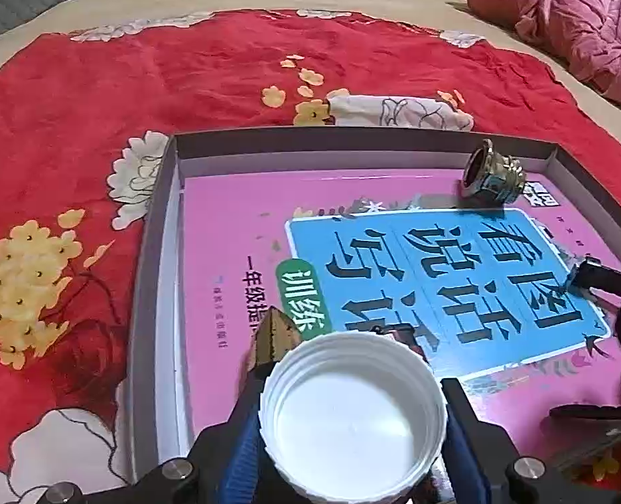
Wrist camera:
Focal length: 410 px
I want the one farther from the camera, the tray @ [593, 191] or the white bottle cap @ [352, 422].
the tray
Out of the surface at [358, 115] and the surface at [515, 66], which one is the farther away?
the surface at [515, 66]
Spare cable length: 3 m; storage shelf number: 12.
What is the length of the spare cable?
3 m
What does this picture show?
A gripper holds a round white cap over a shallow box with a pink and blue Chinese-text cover inside, all resting on a red floral cloth.
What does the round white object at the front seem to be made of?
It seems to be made of plastic.
